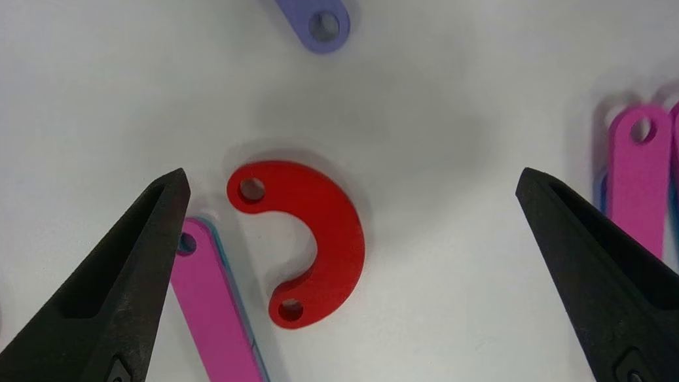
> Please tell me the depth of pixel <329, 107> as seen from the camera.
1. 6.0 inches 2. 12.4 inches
1.
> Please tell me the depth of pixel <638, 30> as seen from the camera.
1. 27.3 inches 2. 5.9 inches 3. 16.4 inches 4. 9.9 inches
2.
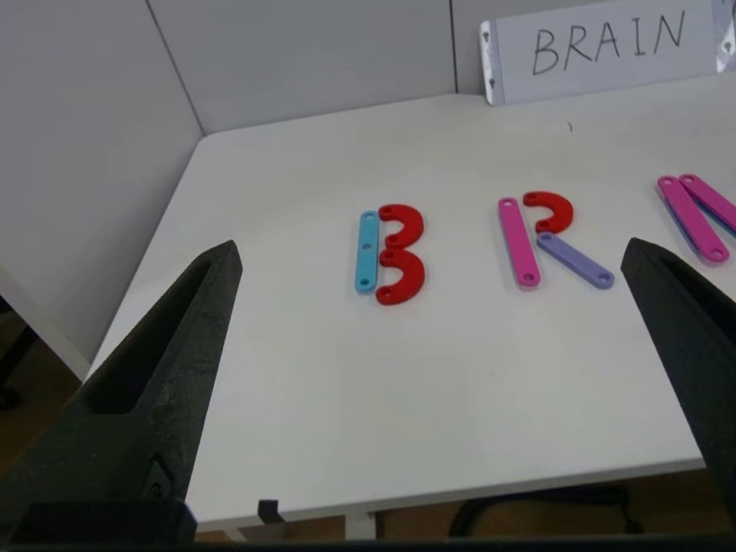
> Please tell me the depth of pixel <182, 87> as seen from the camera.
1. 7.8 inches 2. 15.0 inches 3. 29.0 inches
3.
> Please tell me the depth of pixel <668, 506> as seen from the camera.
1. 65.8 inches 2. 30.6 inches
2.
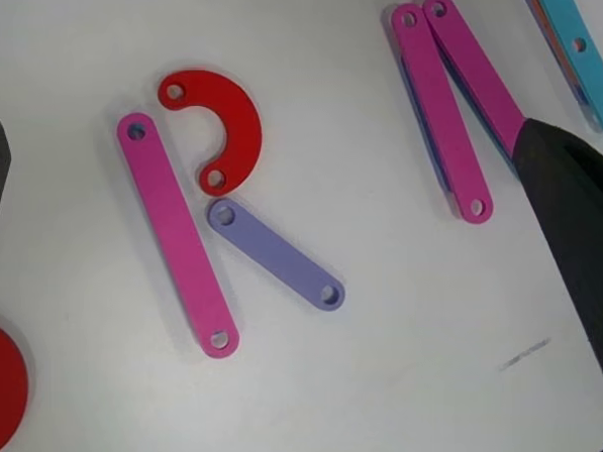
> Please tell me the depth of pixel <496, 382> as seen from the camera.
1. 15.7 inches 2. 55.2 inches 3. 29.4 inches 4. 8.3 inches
1.
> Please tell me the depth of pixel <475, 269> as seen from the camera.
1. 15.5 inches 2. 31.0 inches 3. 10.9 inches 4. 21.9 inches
1.
